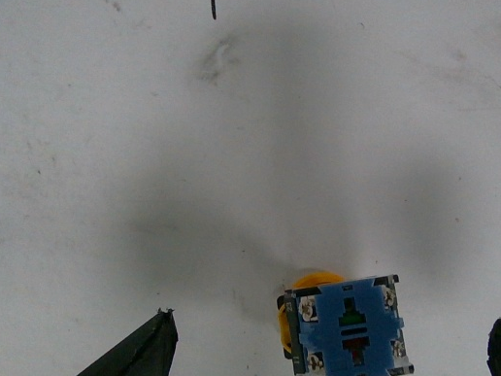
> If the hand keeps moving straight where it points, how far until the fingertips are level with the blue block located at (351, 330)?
0.9 centimeters.
